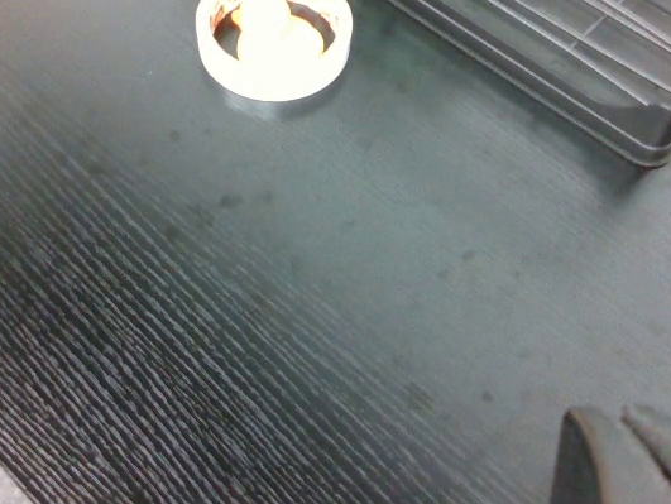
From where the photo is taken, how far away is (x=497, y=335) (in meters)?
0.388

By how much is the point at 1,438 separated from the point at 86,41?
24.1cm

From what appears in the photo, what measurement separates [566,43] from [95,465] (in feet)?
1.143

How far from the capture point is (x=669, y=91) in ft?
1.433

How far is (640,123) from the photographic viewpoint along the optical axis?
1.448 feet

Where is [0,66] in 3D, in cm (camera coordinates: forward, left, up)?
(44.2, 19.4, 10.7)

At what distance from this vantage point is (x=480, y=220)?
422mm

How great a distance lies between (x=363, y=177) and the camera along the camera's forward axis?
1.406ft

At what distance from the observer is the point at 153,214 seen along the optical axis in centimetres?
40.4

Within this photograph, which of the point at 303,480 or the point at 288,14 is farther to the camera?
the point at 288,14

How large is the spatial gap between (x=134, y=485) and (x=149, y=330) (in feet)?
0.243

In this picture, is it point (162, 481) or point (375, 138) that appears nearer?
point (162, 481)

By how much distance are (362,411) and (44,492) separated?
145 mm

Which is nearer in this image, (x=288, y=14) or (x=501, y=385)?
(x=501, y=385)

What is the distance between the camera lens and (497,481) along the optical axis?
0.352 m

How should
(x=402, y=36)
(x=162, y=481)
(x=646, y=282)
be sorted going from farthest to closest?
(x=402, y=36) → (x=646, y=282) → (x=162, y=481)

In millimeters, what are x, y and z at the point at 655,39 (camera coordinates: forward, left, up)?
(471, -191, 127)

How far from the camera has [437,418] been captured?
36.4 centimetres

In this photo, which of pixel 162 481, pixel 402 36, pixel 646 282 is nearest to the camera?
pixel 162 481

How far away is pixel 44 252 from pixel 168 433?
0.117 metres

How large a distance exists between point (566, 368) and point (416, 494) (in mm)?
100

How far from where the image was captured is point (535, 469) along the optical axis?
356 millimetres

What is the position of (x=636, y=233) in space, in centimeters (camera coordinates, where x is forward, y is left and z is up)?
(42.8, -16.4, 1.0)
